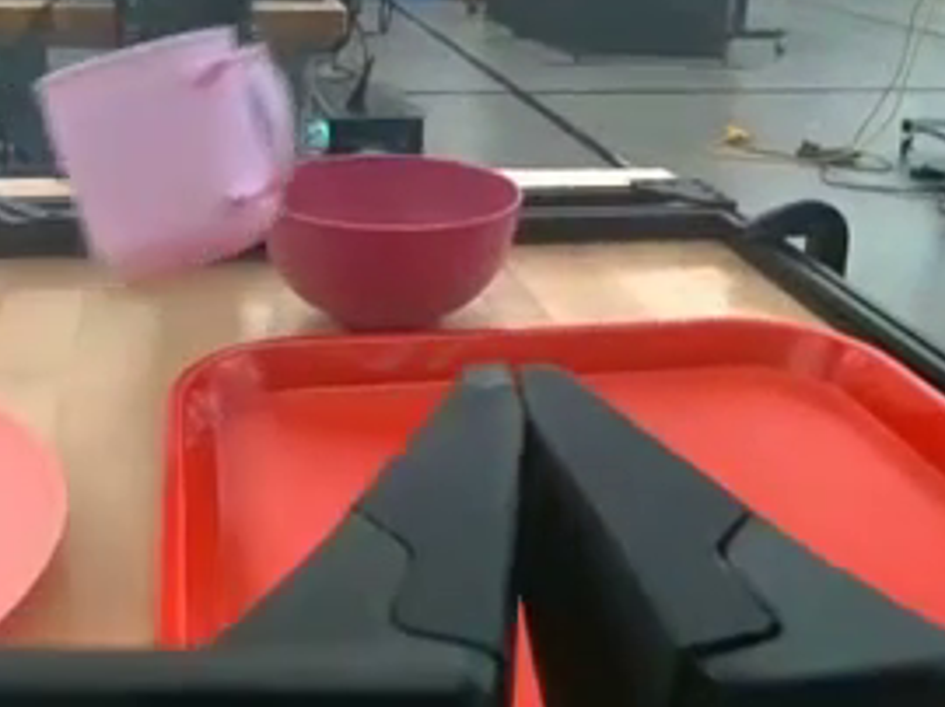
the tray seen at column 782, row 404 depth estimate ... 0.565 metres
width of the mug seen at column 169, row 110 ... 0.096 metres
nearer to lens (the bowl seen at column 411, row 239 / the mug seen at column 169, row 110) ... The mug
